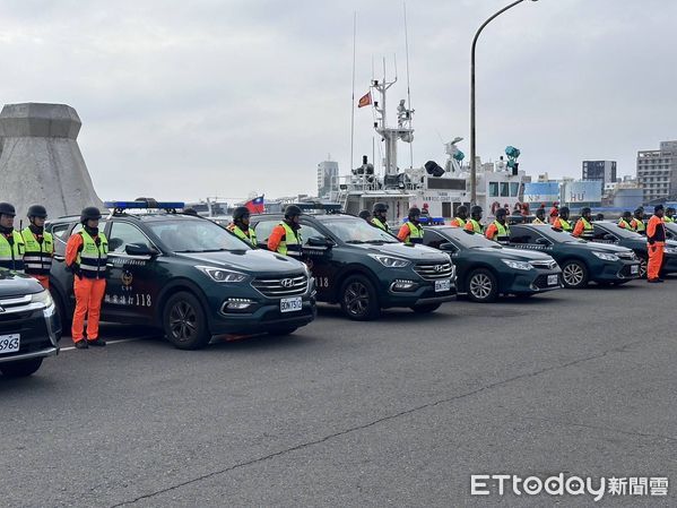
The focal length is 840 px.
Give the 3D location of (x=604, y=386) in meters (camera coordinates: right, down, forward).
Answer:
(2.42, 1.20, 7.67)

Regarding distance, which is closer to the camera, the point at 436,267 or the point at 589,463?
the point at 589,463

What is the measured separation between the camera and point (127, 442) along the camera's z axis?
19.3 feet

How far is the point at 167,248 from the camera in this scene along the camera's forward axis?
10350 millimetres

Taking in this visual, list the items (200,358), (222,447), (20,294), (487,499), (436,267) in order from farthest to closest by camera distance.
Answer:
1. (436,267)
2. (200,358)
3. (20,294)
4. (222,447)
5. (487,499)

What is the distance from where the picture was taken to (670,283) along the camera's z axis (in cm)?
1935

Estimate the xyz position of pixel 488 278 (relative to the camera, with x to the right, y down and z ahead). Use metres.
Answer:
(2.71, 0.45, 15.17)

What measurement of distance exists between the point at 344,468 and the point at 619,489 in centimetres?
163

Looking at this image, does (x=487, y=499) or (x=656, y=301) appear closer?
(x=487, y=499)

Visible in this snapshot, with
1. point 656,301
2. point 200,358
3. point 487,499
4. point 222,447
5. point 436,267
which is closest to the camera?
point 487,499

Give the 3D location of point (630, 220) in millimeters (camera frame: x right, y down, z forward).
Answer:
(7885, -917, 22770)

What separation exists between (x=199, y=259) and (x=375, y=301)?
3321 mm

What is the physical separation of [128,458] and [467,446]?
2256 millimetres

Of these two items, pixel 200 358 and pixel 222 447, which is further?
pixel 200 358

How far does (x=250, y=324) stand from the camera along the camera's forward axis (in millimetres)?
9609

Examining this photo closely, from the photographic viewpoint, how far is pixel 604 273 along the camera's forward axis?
1771cm

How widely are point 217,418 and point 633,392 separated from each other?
3.64 meters

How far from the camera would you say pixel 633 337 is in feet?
35.0

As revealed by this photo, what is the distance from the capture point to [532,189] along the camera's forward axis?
2549 inches

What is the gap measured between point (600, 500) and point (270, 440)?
2.28m

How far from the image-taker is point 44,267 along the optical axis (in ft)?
35.6

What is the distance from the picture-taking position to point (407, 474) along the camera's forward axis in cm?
511

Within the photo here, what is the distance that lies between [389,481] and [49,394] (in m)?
3.88
